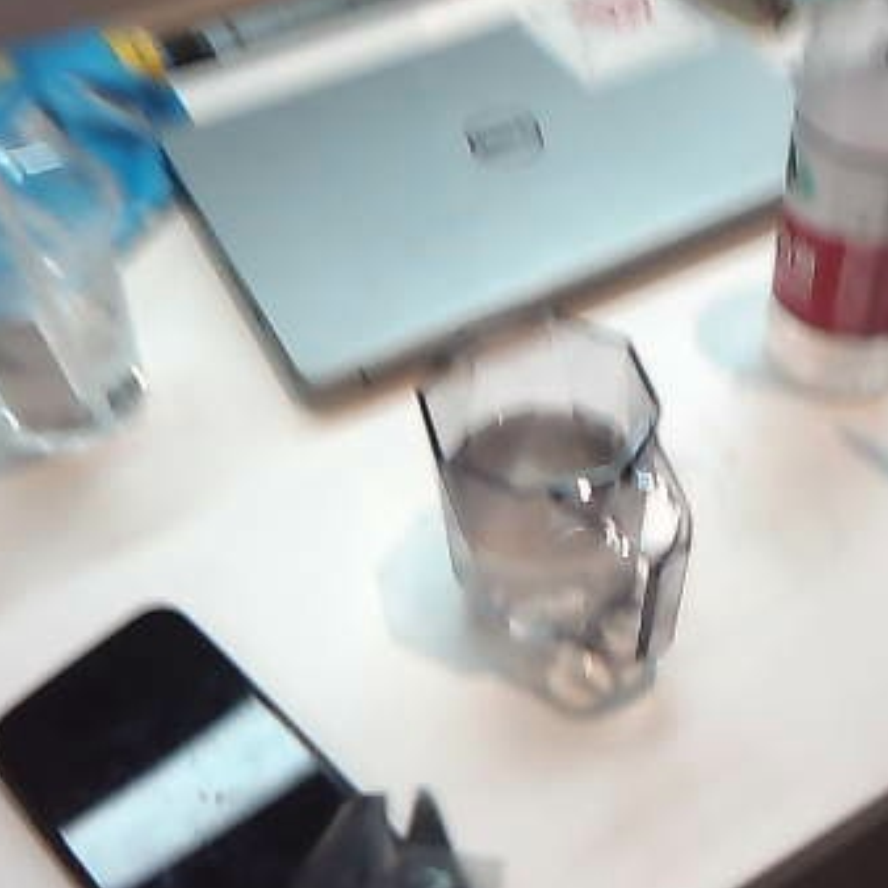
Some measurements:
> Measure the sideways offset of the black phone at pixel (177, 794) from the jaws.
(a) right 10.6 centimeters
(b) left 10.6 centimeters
b
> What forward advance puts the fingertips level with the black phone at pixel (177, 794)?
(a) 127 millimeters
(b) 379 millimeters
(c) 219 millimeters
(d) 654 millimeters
c
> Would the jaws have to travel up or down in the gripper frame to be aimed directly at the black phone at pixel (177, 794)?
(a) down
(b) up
a
